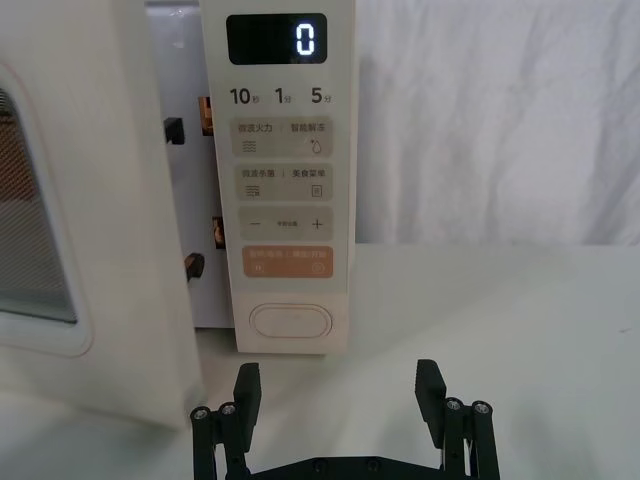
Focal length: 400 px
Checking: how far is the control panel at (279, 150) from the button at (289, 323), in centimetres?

It comes to 12 cm.

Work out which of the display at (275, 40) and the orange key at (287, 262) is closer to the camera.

The display is closest.

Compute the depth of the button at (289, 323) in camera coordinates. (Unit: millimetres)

I'd say 276 mm.

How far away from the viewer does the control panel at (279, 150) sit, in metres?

It's roughly 0.23 m from the lens.

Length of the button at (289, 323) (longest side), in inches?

Around 2 in long.

